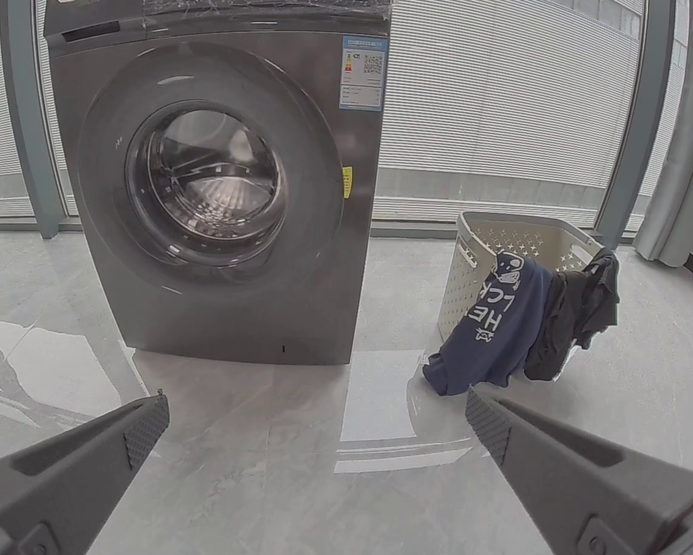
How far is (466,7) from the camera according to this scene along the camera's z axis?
0.951 m

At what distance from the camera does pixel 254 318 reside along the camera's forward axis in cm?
67.7

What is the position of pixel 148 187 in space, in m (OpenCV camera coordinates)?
(-0.373, -0.164, 0.513)

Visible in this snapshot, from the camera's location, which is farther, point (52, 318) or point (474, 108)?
point (474, 108)

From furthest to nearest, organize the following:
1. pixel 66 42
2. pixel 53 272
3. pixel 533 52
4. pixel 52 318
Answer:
pixel 533 52, pixel 53 272, pixel 52 318, pixel 66 42

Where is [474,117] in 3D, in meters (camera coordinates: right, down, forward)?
(0.565, -0.669, 1.223)

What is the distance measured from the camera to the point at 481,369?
71.8 cm

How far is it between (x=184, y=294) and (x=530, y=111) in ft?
5.057

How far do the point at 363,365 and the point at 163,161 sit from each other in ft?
2.157

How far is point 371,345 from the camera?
0.877 meters

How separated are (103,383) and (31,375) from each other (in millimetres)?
233

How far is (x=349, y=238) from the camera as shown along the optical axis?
581mm

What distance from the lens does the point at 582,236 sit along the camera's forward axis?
0.775m

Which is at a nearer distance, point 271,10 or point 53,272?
point 271,10

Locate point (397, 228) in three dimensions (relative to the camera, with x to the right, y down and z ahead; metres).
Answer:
(0.228, -0.213, 1.400)

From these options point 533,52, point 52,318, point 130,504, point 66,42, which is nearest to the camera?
point 66,42

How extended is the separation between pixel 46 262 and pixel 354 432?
53.20 inches

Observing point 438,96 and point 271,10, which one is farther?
point 438,96

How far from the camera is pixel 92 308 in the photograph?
2.739 ft

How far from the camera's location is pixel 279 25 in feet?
1.181

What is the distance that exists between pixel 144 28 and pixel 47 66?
119.5 cm

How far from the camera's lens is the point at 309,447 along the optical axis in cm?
61.9

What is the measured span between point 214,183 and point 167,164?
0.096m
